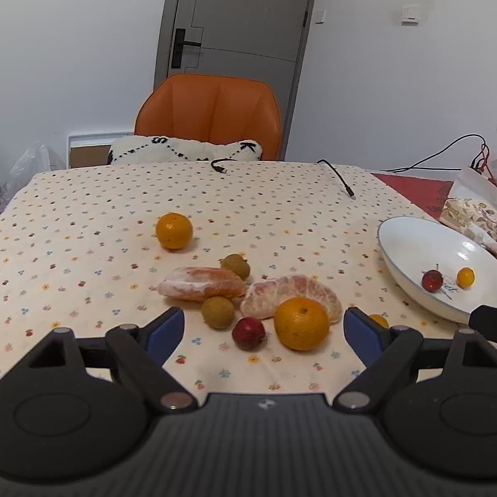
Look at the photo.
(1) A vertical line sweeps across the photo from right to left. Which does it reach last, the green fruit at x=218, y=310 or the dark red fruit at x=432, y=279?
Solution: the green fruit
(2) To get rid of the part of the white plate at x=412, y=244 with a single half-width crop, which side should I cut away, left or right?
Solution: right
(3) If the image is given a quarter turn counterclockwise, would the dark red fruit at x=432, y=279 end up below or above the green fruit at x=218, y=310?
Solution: above
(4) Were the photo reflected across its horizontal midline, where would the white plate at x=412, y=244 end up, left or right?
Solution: right
